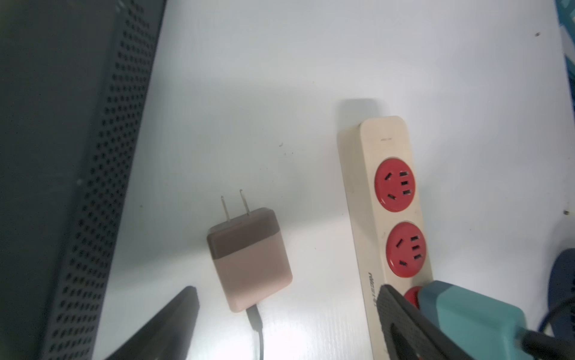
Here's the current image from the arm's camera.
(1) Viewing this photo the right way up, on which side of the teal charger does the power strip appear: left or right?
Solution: left
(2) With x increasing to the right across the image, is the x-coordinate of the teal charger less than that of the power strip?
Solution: no
